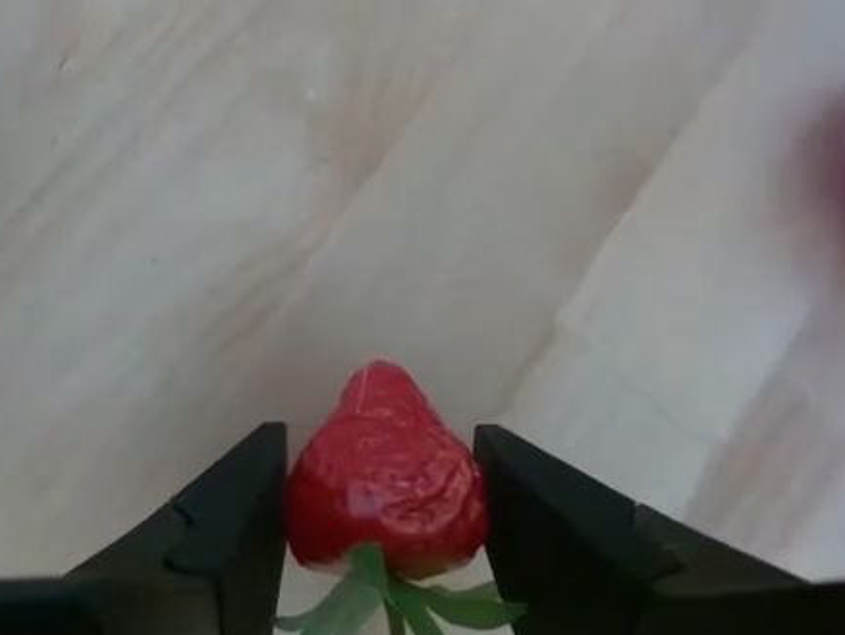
<question>The gripper should point straight at the green leaves at (388, 601). How far must it move in each in-plane direction, in cm? Reply in plain English.</question>
<answer>The alignment correction needed for the green leaves at (388, 601) in the gripper's frame is 0.2 cm left and 0.8 cm down.</answer>
<question>Determine the left-right offset of the red toy strawberry at (384, 479) from the fingertips. Use cm. Reply in plain English.</question>
<answer>The TCP must translate sideways to align with the red toy strawberry at (384, 479), by 0.3 cm left.</answer>
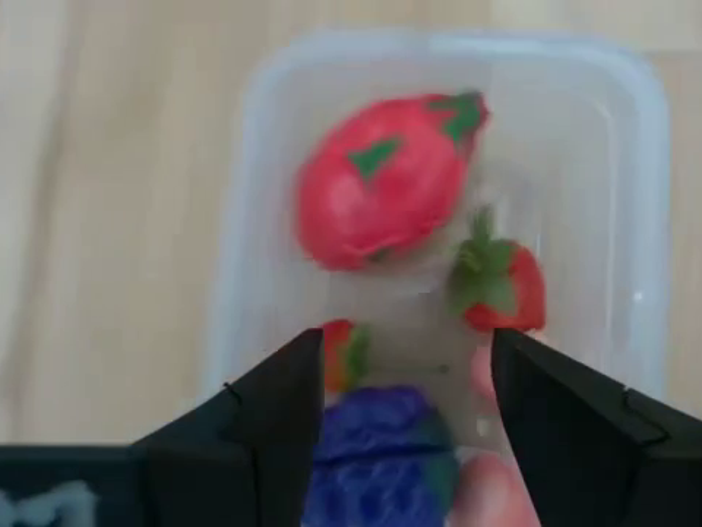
<question>Determine the left-right offset of the strawberry at (499, 286) from the fingertips. Use cm. Reply in plain English.</question>
<answer>The TCP must translate sideways to align with the strawberry at (499, 286), by 3.2 cm right.</answer>
